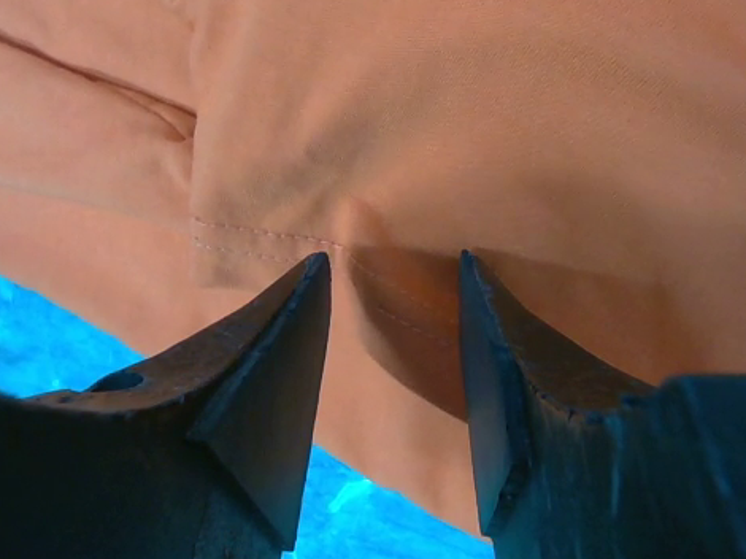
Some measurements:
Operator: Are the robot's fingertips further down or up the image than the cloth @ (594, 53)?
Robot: down
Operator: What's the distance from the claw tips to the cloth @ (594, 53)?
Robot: ~67 mm
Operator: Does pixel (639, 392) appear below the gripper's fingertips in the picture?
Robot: yes
